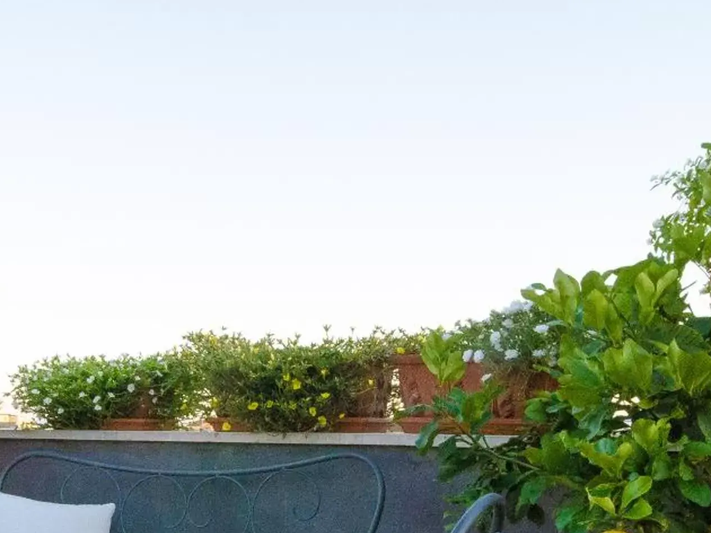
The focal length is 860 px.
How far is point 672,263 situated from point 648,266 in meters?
0.08

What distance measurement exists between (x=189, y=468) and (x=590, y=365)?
188 centimetres

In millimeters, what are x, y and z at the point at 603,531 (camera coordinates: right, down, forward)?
(491, 540, 1774)

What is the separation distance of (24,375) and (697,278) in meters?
2.75

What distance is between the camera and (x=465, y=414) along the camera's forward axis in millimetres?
2099

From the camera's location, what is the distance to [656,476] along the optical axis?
1.61m

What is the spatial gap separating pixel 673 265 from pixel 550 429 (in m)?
0.44

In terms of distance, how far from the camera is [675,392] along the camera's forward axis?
5.82 ft

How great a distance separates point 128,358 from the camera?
357 cm

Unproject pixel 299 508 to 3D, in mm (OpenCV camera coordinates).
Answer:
(-200, 855, 2954)

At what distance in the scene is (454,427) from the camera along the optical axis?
2.36m

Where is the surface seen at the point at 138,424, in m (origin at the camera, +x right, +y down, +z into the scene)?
(-0.90, 0.65, 3.42)

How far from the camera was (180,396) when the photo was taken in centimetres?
356

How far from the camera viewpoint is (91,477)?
332 centimetres

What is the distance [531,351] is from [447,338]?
279mm

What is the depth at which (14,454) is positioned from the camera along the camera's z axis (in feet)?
11.3

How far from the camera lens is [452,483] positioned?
2.75 m
